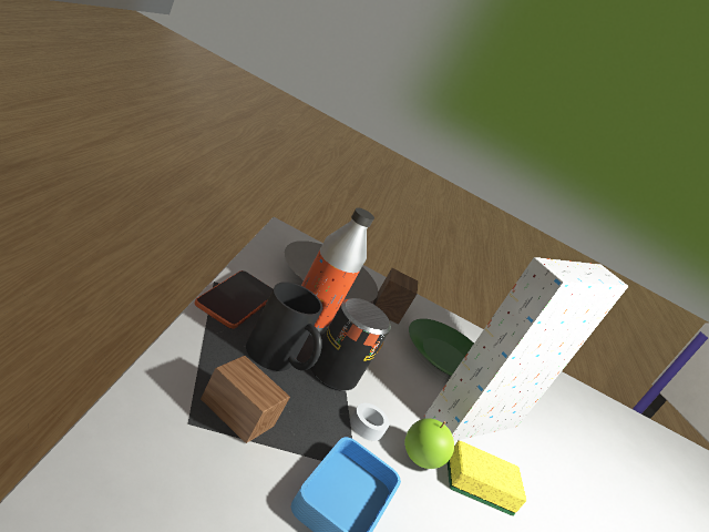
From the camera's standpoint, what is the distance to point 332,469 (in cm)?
72.6

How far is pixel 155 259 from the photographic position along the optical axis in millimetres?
2335

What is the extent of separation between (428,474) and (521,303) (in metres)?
0.25

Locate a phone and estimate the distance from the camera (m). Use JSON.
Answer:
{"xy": [235, 299], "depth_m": 0.914}

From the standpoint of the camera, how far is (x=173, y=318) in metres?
2.10

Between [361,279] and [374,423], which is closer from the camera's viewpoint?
[374,423]

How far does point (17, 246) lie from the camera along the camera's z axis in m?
2.03

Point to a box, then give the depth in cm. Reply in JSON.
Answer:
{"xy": [525, 346], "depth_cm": 81.5}

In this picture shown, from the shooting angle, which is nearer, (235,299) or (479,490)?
(479,490)

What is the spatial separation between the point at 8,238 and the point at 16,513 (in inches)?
69.64

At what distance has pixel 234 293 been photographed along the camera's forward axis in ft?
3.04

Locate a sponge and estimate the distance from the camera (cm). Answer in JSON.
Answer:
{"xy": [485, 478], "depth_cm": 79.4}

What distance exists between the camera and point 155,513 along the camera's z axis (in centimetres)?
57.8

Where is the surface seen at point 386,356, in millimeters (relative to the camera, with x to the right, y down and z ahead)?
(50, 142, 993)

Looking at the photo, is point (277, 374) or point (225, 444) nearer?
point (225, 444)

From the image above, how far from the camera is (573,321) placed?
2.796 ft

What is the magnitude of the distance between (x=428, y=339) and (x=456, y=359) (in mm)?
59

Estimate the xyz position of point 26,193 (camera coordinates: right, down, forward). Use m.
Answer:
(-1.202, -0.265, 2.307)

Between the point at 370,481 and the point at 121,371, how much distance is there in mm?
1252

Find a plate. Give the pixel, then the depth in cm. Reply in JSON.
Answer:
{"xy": [440, 344], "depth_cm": 110.2}

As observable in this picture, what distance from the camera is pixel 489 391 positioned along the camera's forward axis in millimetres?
843
